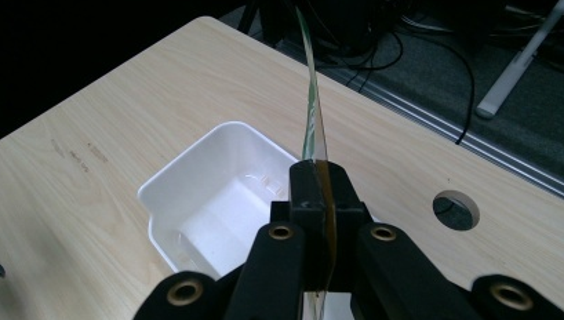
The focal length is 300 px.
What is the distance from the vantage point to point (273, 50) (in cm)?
50.6

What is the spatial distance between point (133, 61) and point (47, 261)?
33.9 cm

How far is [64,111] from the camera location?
0.469 metres

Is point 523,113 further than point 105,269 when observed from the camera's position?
Yes

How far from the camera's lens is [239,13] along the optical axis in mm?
1438

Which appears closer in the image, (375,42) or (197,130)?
(197,130)

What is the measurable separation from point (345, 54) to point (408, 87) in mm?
345

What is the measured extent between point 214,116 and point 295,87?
129 millimetres

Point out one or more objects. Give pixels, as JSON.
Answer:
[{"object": "thin foil", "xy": [316, 134]}]

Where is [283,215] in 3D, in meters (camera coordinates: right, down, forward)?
(0.000, 0.017, 0.090)

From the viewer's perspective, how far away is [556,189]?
39.99 inches

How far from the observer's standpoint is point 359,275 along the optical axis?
0.071 meters

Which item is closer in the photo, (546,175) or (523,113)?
(546,175)

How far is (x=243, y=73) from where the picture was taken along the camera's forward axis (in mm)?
480

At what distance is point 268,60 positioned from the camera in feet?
1.618

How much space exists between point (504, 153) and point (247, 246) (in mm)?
1173

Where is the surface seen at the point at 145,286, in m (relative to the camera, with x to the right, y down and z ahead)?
(-0.144, 0.134, 0.316)

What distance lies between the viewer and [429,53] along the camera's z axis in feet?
4.663
